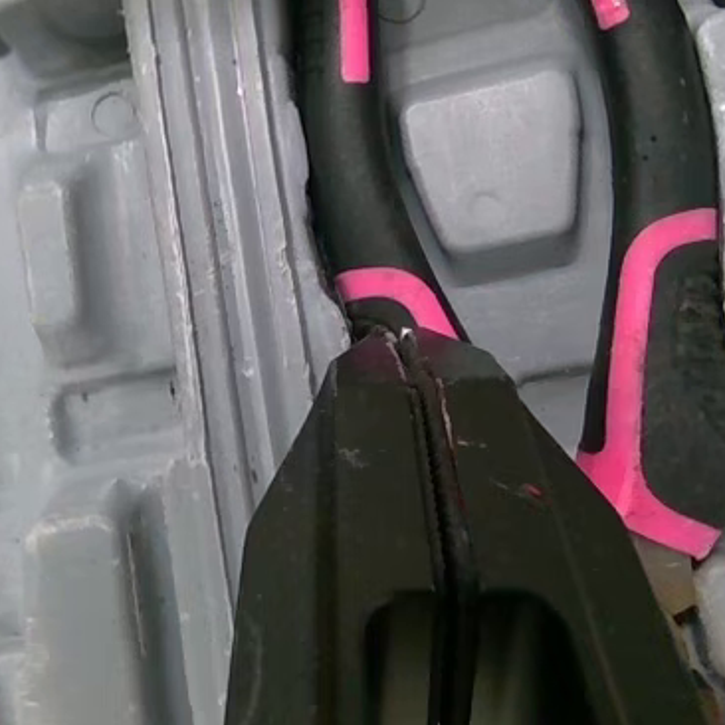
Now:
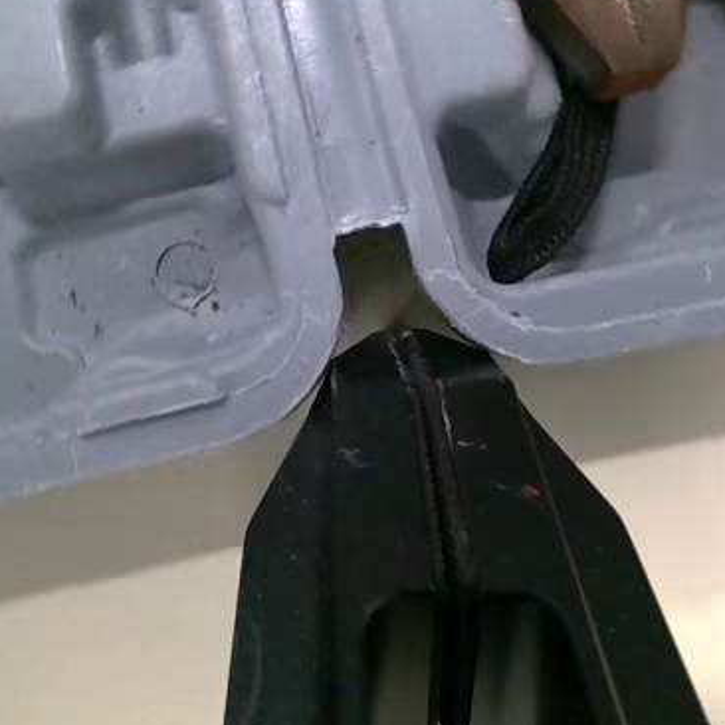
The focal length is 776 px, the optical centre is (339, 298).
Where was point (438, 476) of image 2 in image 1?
on the gripper
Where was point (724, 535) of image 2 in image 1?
out of view
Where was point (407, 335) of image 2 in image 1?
on the gripper
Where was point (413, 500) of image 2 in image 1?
on the gripper
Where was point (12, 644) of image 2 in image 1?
out of view
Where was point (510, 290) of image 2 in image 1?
out of view
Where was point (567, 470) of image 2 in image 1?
on the gripper
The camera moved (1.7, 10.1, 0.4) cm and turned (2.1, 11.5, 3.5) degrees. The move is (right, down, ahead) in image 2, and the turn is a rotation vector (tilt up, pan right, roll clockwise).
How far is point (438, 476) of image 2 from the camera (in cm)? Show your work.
Match in image 1: it moves with the camera, so can't triangulate
Depth ~ 6.7 cm
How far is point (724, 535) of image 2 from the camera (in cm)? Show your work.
Match in image 1: out of view, so can't triangulate
Depth ~ 9.8 cm
